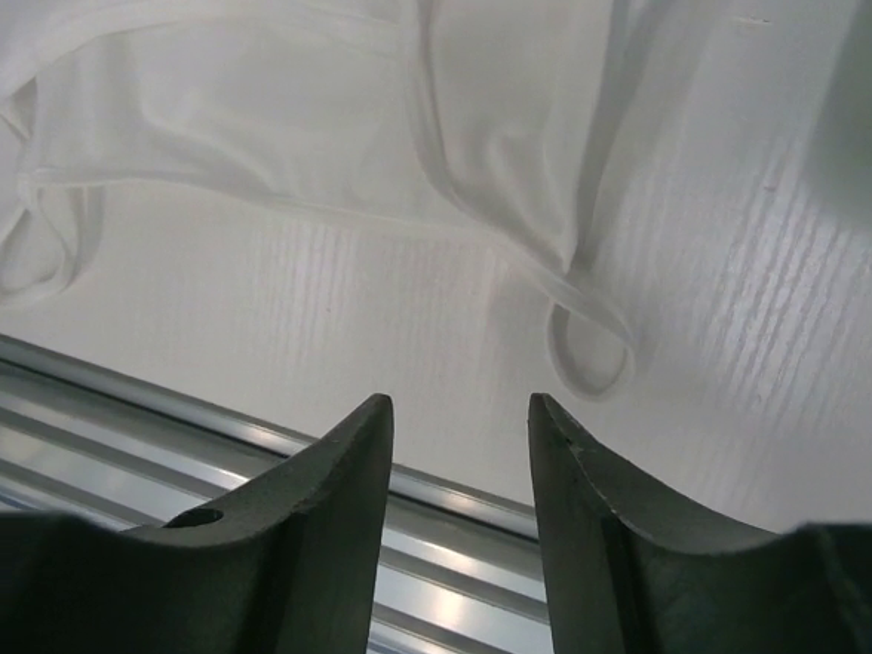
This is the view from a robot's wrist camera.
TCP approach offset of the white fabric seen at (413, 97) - 4.1 inches
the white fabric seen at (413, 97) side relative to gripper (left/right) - left
